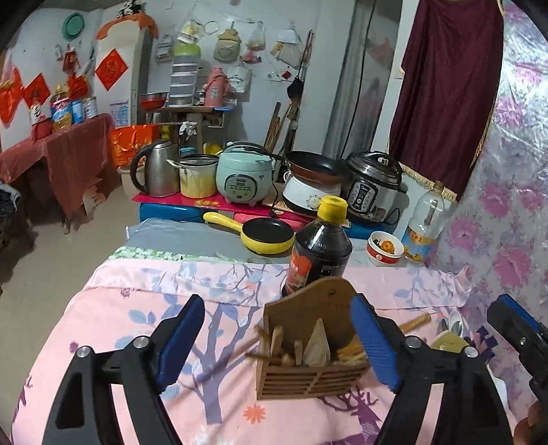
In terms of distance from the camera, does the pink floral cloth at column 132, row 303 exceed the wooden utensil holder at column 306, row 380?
yes
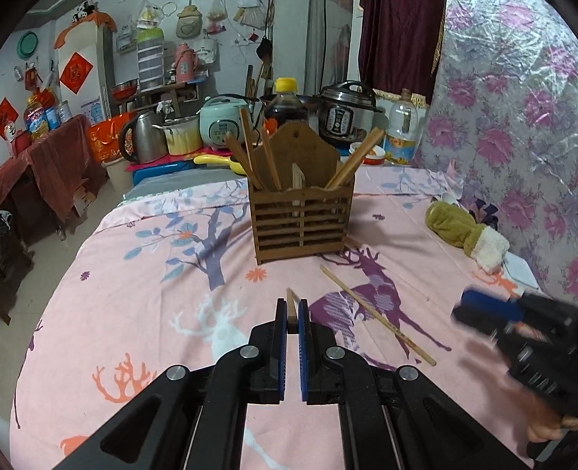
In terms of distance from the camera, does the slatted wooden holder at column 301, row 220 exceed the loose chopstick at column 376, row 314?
yes
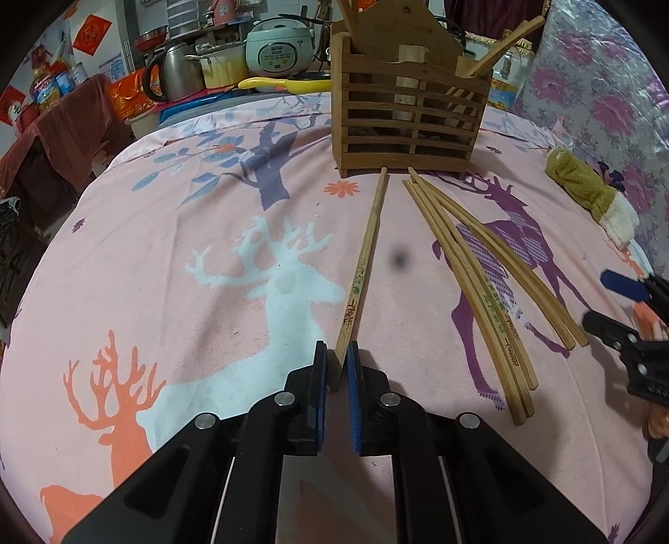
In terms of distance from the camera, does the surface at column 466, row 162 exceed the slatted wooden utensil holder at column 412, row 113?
yes
